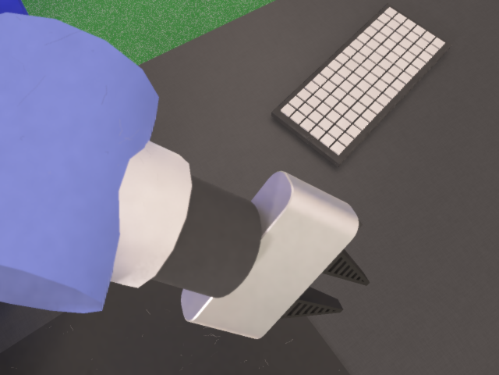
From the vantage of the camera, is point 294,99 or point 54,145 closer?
point 54,145

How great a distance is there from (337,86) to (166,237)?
0.585 m

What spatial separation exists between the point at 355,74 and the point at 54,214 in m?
0.659

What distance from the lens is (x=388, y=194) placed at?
721mm

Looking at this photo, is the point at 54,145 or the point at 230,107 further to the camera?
the point at 230,107

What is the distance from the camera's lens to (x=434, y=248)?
688 millimetres

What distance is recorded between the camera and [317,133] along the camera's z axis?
2.430 feet

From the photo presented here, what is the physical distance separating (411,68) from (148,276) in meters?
0.658

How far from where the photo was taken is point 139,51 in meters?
1.635

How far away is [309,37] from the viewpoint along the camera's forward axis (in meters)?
0.838

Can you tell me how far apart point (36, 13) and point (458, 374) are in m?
1.655

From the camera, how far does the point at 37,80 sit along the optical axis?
21.8cm

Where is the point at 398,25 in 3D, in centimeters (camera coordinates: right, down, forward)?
(24.5, -26.7, 83.2)

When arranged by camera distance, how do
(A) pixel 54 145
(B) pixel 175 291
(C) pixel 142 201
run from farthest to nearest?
(B) pixel 175 291 → (C) pixel 142 201 → (A) pixel 54 145

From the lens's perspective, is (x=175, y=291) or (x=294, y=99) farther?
(x=294, y=99)

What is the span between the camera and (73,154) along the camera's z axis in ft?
0.709

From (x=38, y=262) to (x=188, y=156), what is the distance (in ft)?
1.791

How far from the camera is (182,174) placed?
0.877 feet

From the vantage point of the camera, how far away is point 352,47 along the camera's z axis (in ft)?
2.666

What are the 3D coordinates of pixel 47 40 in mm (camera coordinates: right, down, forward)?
(-90, -66, 226)

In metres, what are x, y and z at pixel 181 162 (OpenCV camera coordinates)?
(-0.037, -0.014, 0.275)

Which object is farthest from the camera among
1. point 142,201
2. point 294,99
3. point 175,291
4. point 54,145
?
point 294,99

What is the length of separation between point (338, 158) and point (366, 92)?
0.413 ft
